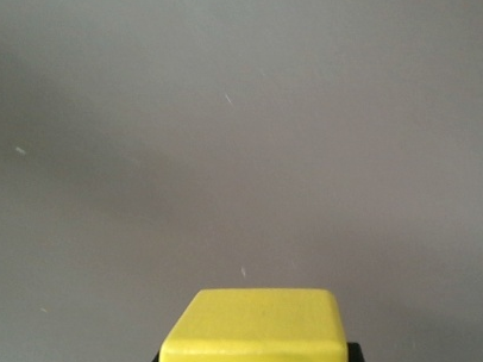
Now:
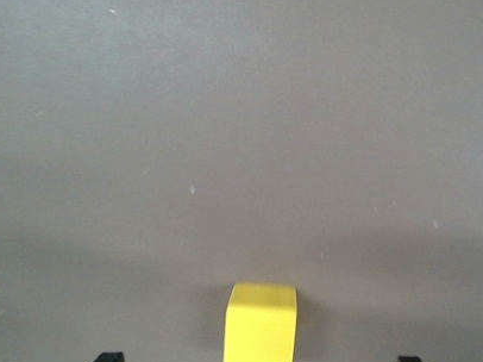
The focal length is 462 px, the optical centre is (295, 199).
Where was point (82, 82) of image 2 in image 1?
[181, 148]
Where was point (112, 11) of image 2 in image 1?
[228, 97]
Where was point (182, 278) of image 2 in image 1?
hidden
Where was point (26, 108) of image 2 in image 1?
[124, 153]
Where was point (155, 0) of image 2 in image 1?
[269, 102]
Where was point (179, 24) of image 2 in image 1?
[283, 129]
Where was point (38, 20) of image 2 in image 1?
[161, 82]
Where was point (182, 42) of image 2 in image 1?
[281, 146]
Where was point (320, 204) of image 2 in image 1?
[352, 323]
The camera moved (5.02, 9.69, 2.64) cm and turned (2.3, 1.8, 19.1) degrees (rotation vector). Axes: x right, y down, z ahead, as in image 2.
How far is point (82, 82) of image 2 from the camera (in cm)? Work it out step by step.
Same point in image 1: (181, 148)
Lens distortion: small
Without the rotation = (181, 148) rotated by (-2.3, -1.8, -19.1) degrees = (159, 209)
Shift in y = 209 - 82 = 127 px
Pixels from centre = 209 - 199 = 10 px
Depth = (focal length * move down - pixels from centre * move ahead) / shift = (462 * 9.69 - 10 * 2.64) / 127 = (4476.78 - 26.4) / 127 = 4450.38 / 127 = 35.0 cm
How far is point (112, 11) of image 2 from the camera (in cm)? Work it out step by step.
Same point in image 1: (228, 97)
Lens distortion: small
Without the rotation = (228, 97) rotated by (-2.3, -1.8, -19.1) degrees = (187, 145)
Shift in y = 145 - 11 = 134 px
Pixels from centre = 145 - 199 = -54 px
Depth = (focal length * move down - pixels from centre * move ahead) / shift = (462 * 9.69 - (-54) * 2.64) / 134 = (4476.78 - (-142.56)) / 134 = 4619.34 / 134 = 34.5 cm
